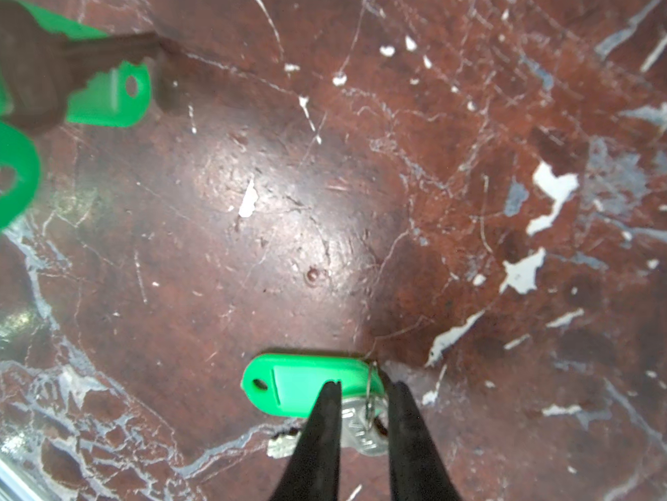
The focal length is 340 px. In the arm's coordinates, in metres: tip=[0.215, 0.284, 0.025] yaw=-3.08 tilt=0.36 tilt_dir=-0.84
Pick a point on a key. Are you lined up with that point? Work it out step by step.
Key: pixel (363, 430)
Going straight down, the gripper lands at: (367, 361)
Offset right in the image ≈ -0.001 m
Offset up in the image ≈ -0.022 m
Image right, in the arm's axes = (cos(yaw), sin(yaw)) = (cos(-3.08), sin(-3.08)) = (-0.998, -0.062)
Image up, in the arm's axes = (-sin(yaw), cos(yaw)) = (0.062, -0.998)
Move = offset right · image right + offset up · image up = -0.001 · (-0.998, -0.062) + (-0.022) · (0.062, -0.998) = (0.000, 0.022) m
New position = tip + move = (0.215, 0.284) + (0.000, 0.022) = (0.215, 0.306) m
Length of the move = √(0.000² + 0.022²) = 0.022 m
Lined up (within 0.02 m)? 0.022 ≥ 0.02, so no
